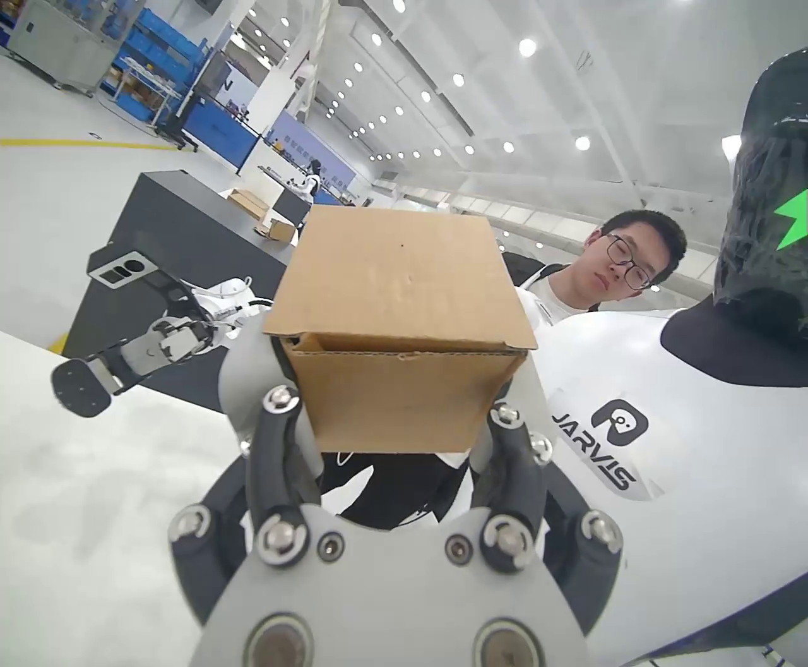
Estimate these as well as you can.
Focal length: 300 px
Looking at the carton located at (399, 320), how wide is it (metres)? roughly 0.082 metres
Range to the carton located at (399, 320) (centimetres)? Looks like 9.3 centimetres.
